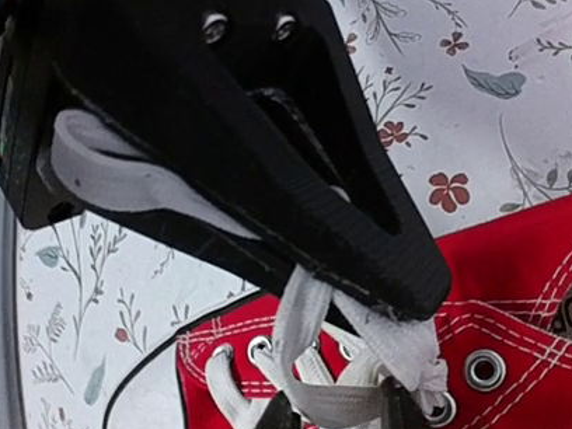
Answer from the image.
(1) Can you tell how far point 9,164 is from the camera?
A) 1 in
B) 2 in
C) 4 in
D) 8 in
Solution: C
(2) I want to know how far point 456,373 is from the camera. Answer in inches. Roughly is fine.
Solution: 4 in
(3) If I drew a straight line from point 223,170 to point 66,293, how long would it be?
A) 20 in
B) 9 in
C) 4 in
Solution: B
(4) How far would I have to move to get from point 504,79 to point 456,373 in a straight line?
A) 3 in
B) 2 in
C) 5 in
Solution: C
(5) Between point 532,191 and point 223,170, what's closest to the camera?
A) point 223,170
B) point 532,191
Solution: A
(6) Which sits in front relative to the camera, point 66,293 or point 504,79?
A) point 504,79
B) point 66,293
Solution: A
